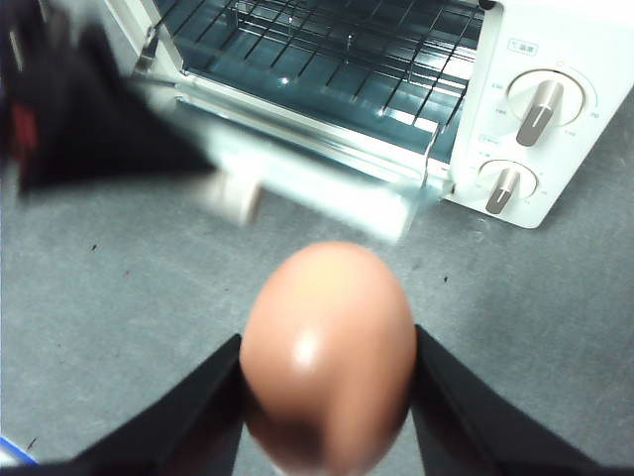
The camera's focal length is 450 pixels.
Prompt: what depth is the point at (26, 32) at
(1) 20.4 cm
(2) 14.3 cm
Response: (1)

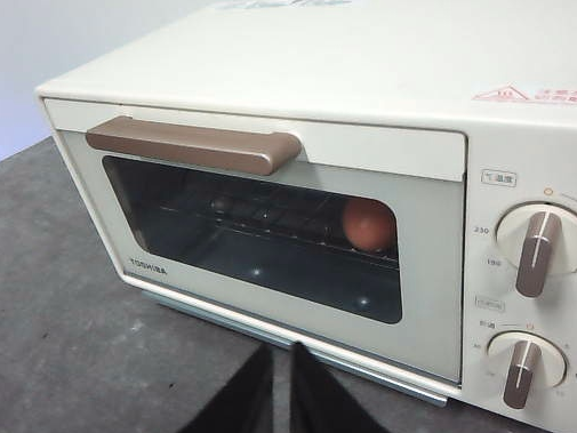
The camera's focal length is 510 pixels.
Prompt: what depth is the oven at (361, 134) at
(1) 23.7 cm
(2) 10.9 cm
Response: (1)

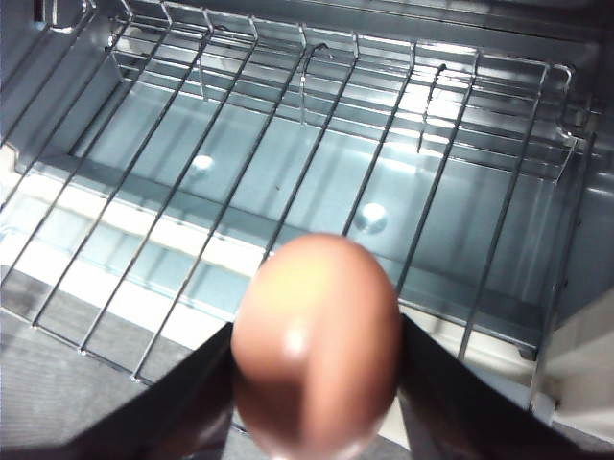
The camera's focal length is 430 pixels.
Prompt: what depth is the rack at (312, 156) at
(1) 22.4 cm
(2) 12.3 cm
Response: (1)

